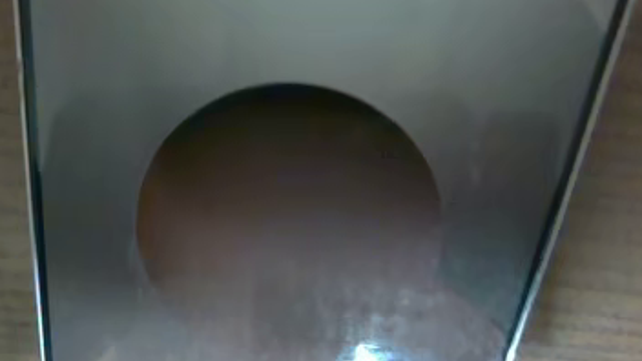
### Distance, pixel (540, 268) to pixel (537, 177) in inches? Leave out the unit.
0.7

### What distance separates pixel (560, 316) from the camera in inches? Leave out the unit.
4.2

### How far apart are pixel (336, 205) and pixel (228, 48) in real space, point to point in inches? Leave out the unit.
1.1

